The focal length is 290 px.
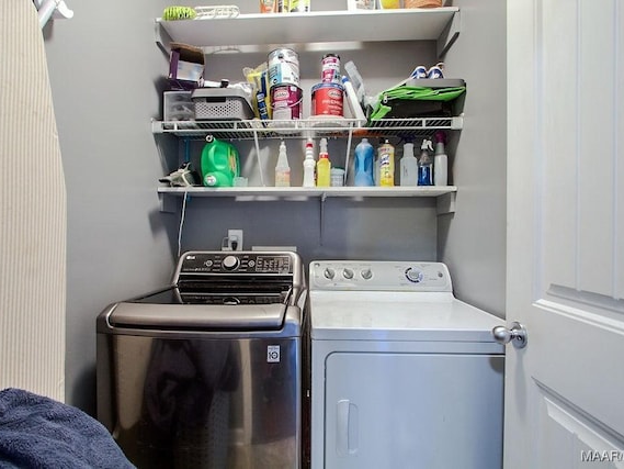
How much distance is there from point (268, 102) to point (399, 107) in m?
0.68

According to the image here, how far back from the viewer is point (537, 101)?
795 millimetres

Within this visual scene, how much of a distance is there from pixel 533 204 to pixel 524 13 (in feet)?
1.76

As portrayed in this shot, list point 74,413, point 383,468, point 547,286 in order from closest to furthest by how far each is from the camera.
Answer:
1. point 74,413
2. point 547,286
3. point 383,468

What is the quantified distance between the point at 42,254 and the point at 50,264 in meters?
0.04

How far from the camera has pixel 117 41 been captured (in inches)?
47.3

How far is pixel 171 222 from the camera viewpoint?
5.57 ft

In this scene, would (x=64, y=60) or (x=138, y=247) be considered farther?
(x=138, y=247)

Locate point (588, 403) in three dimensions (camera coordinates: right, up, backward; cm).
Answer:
(58, -35, -64)

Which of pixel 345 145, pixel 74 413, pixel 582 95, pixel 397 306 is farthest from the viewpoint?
pixel 345 145

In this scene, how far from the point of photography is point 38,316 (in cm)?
70

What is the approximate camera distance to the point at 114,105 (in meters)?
1.19

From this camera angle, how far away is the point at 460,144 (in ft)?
4.84

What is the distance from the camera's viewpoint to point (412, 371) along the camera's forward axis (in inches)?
37.1

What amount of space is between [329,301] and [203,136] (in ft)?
4.00

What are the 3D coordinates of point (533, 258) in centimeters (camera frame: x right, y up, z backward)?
(60, -7, -81)

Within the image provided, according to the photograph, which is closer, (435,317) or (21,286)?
(21,286)

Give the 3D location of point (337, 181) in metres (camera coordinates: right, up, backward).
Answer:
(0.14, 0.29, -1.64)

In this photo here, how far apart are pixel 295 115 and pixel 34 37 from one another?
103 cm

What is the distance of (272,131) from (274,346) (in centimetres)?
117

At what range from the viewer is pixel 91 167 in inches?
42.0

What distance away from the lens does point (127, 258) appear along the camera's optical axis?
128 cm

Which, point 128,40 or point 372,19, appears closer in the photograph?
point 128,40
